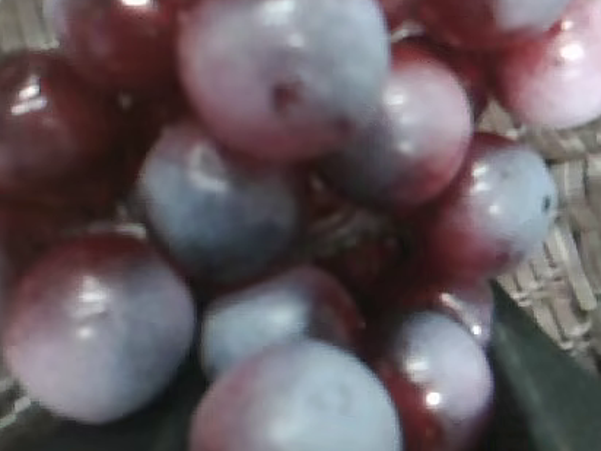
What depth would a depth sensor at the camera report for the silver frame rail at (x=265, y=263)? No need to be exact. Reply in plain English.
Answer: I don't see the silver frame rail anywhere in the frame.
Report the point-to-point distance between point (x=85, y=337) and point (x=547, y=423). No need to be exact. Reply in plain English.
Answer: Approximately 0.05 meters.
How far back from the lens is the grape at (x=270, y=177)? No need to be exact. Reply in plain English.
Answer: I'd say 0.08 meters.
